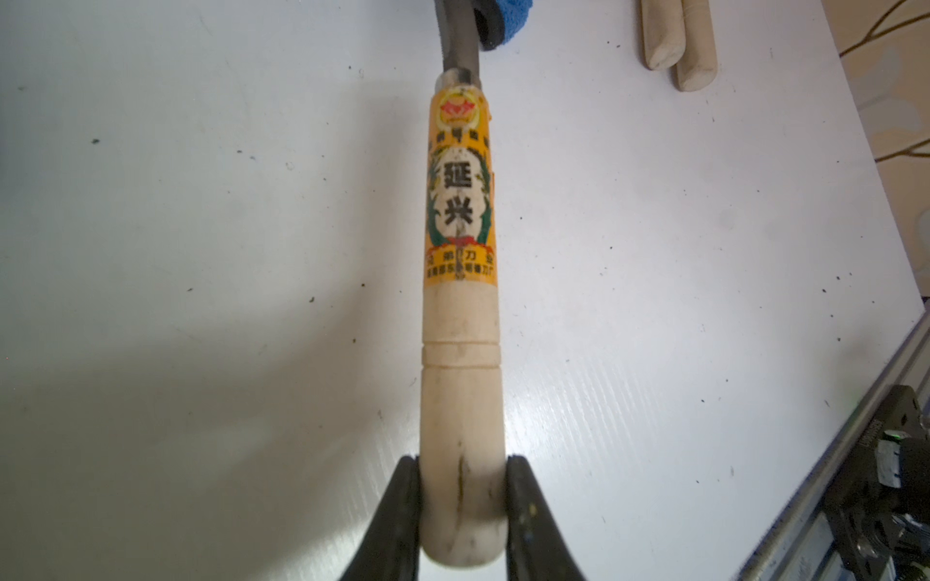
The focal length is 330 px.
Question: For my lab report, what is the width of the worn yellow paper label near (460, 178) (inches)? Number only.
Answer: 0.7

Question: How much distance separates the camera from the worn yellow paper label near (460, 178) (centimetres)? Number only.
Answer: 8.8

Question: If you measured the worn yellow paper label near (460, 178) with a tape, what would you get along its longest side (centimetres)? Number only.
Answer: 5.4

